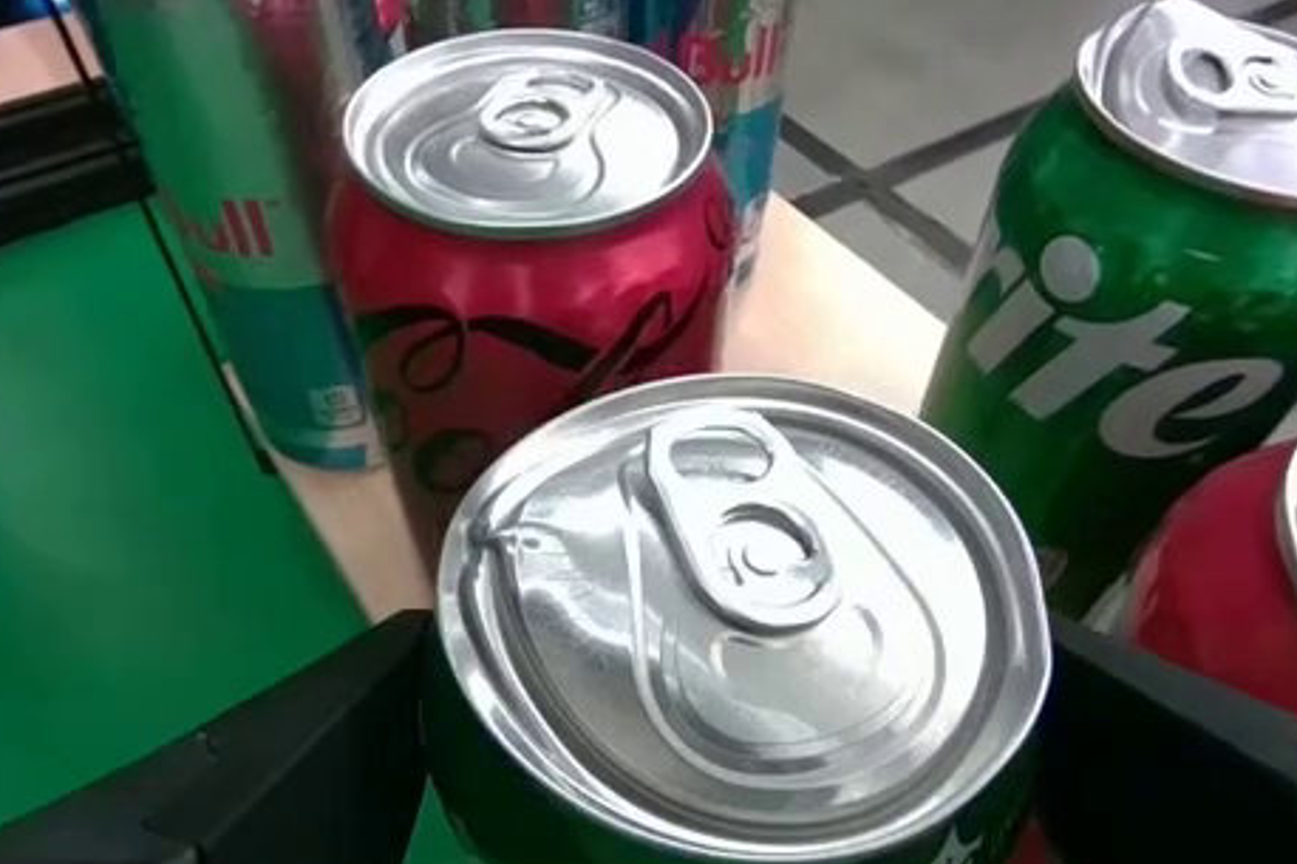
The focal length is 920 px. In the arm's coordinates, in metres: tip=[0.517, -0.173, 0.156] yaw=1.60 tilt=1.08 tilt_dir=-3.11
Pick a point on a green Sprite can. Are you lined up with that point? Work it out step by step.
Green Sprite can: pixel (737, 678)
Spot straight below the gripper: (742, 654)
Offset right in the image ≈ -0.002 m
Offset up in the image ≈ -0.016 m
Image right, in the arm's axes = (cos(yaw), sin(yaw)) = (cos(1.60), sin(1.60)) = (-0.029, 1.000)
Image up, in the arm's axes = (-sin(yaw), cos(yaw)) = (-1.000, -0.029)
Move = offset right × image right + offset up × image up = -0.002 × (-0.029, 1.000) + (-0.016) × (-1.000, -0.029) = (0.016, -0.002) m
Target = tip + move = (0.517, -0.173) + (0.016, -0.002) = (0.533, -0.175) m
Length of the move = √(0.016² + (-0.002)²) = 0.016 m
Lined up (within 0.02 m)? 0.016 < 0.02, so yes
